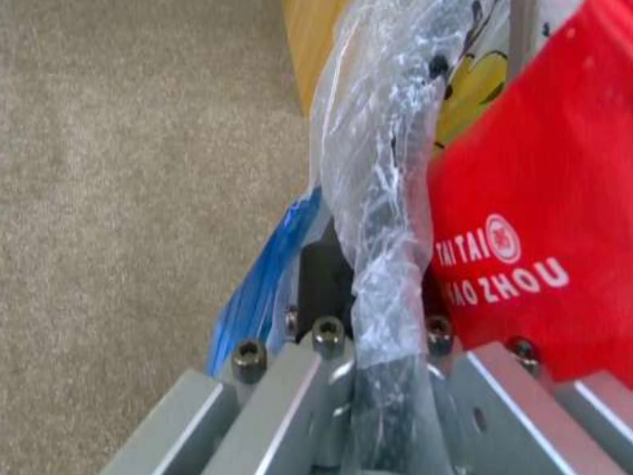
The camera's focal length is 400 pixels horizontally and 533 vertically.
Give me the direct distance from the point at (299, 149) to the point at (376, 166). (in cm)
53.2
Give me the direct distance from the point at (437, 258) to the point at (259, 190). (in cm)
48.5
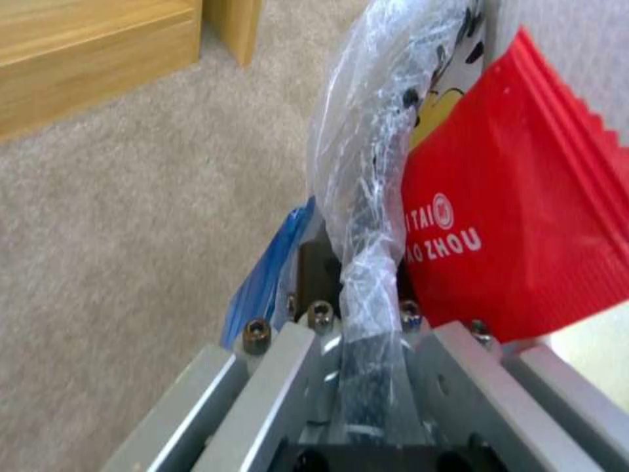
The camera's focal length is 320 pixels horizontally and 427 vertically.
Give me the direct distance from the point at (591, 246) to the point at (474, 216). (in cm)
2.6
Give me the direct distance from the point at (303, 75) to the point at (404, 389). (in cm)
74.6
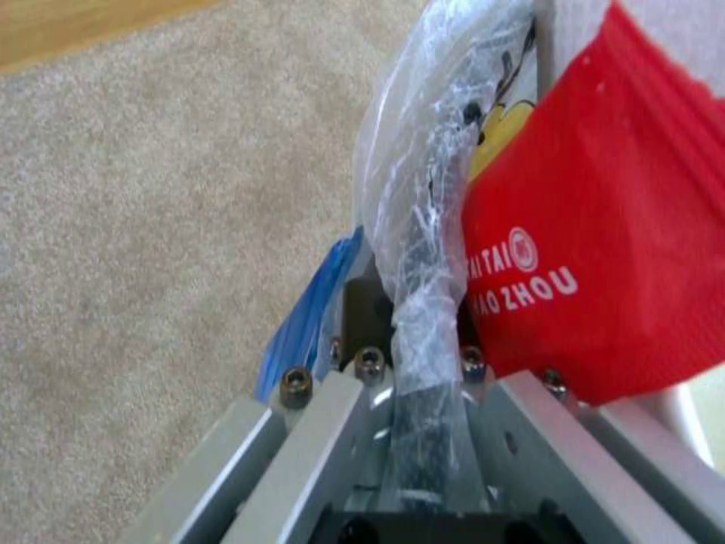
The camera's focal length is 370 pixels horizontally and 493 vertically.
Give me the direct distance from the point at (245, 174) to the point at (480, 459). (in cm)
50.3
Give me the direct distance from the point at (261, 264) to the point at (109, 324). (in cm)
17.6
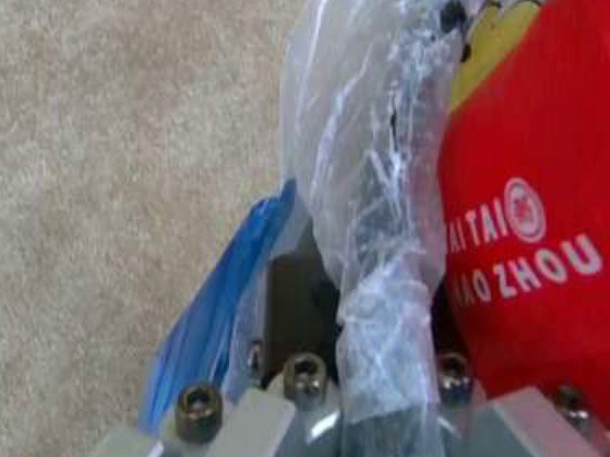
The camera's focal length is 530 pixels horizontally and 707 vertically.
Give me the direct distance from the point at (148, 262) to the point at (552, 160). (in cm)
39.8
Give me the direct distance from the point at (258, 107) to the point at (18, 374). (in cm)
28.8
